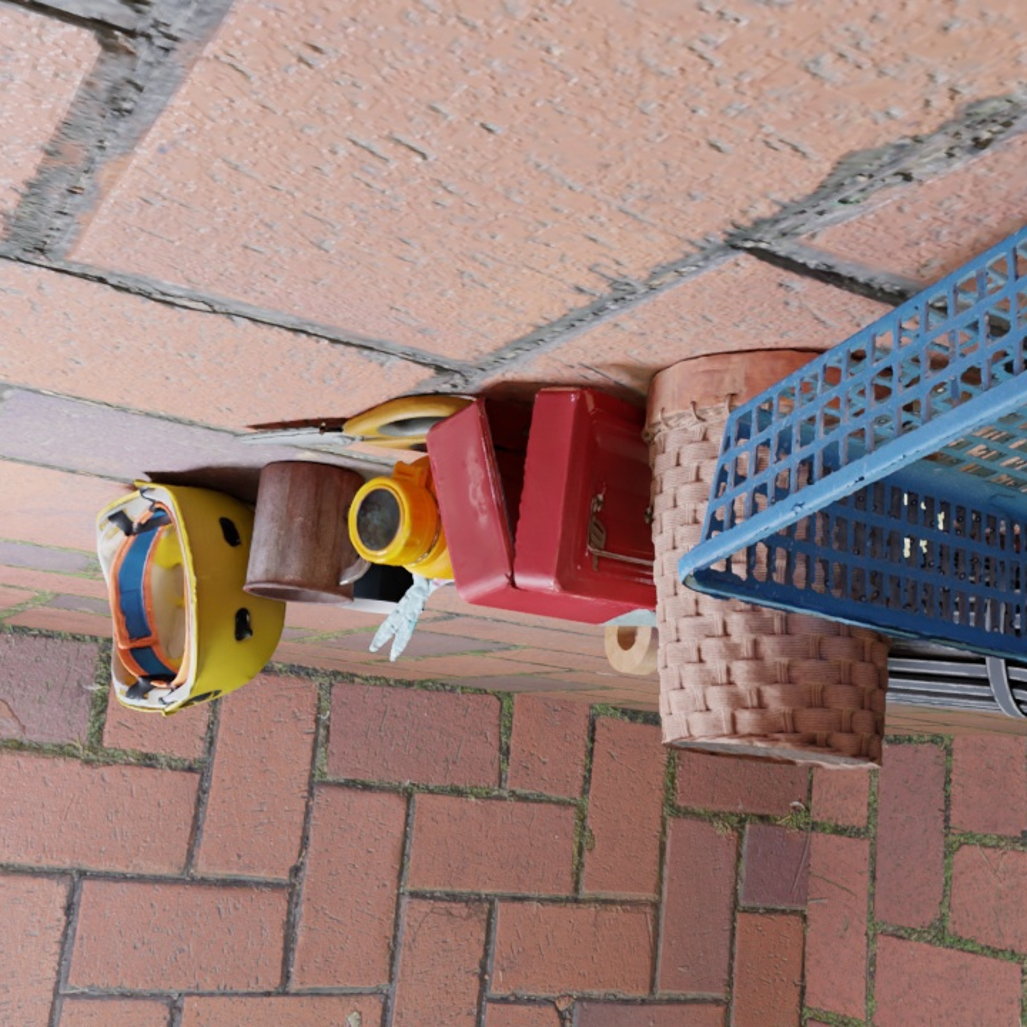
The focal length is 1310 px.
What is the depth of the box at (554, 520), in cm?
82.9
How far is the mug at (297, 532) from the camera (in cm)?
106.6
